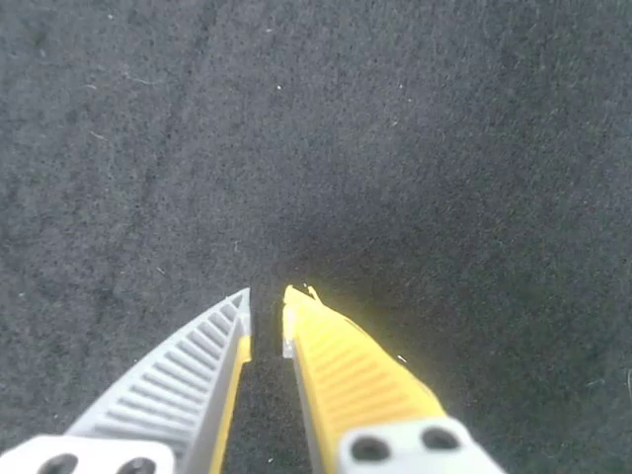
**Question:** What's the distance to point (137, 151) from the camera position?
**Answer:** about 13.5 cm

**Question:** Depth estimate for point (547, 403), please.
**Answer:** about 16.8 cm

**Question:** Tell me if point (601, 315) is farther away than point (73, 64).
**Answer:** yes

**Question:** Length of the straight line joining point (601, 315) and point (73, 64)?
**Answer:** about 19.3 cm

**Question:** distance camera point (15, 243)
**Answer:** about 13.6 cm

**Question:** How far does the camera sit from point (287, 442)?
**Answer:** about 16.0 cm

